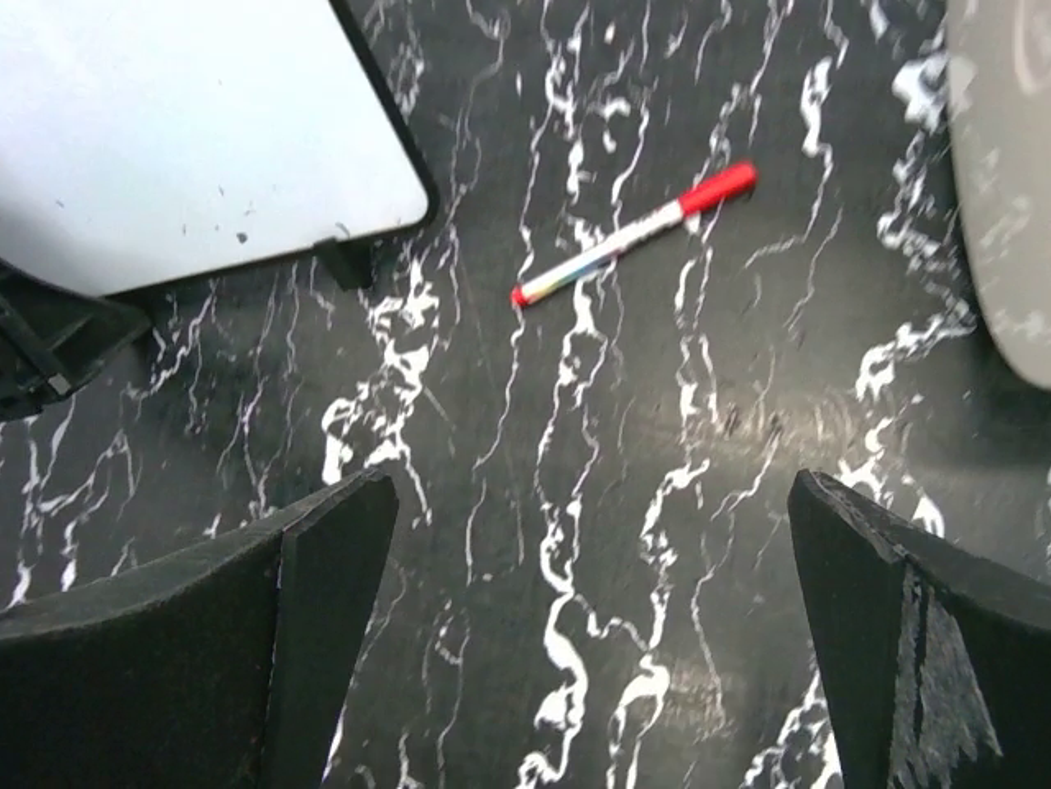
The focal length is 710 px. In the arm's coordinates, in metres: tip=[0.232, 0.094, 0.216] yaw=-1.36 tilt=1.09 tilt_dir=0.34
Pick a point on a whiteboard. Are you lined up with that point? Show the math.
Whiteboard: at (166, 138)
Going straight down, the gripper lands at: (704, 522)
Gap right in the image ≈ -0.224 m
Gap up in the image ≈ 0.168 m
Image right, in the arm's axes = (cos(yaw), sin(yaw)) = (cos(-1.36), sin(-1.36)) = (0.209, -0.978)
Image up, in the arm's axes = (-sin(yaw), cos(yaw)) = (0.978, 0.209)
Move = gap right * image right + gap up * image up = -0.224 * (0.209, -0.978) + 0.168 * (0.978, 0.209) = (0.117, 0.254) m
New position = tip + move = (0.232, 0.094) + (0.117, 0.254) = (0.349, 0.348) m
Length of the move = sqrt(0.117^2 + 0.254^2) = 0.280 m
Lined up (within 0.02 m)? 0.280 >= 0.02, so no
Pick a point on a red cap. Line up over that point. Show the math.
Red cap: at (738, 176)
Going straight down, the gripper lands at: (704, 522)
Gap right in the image ≈ 0.023 m
Gap up in the image ≈ 0.172 m
Image right, in the arm's axes = (cos(yaw), sin(yaw)) = (cos(-1.36), sin(-1.36)) = (0.209, -0.978)
Image up, in the arm's axes = (-sin(yaw), cos(yaw)) = (0.978, 0.209)
Move = gap right * image right + gap up * image up = 0.023 * (0.209, -0.978) + 0.172 * (0.978, 0.209) = (0.173, 0.013) m
New position = tip + move = (0.232, 0.094) + (0.173, 0.013) = (0.405, 0.107) m
Length of the move = sqrt(0.173^2 + 0.013^2) = 0.173 m
Already lined up (within 0.02 m)? 0.173 >= 0.02, so no
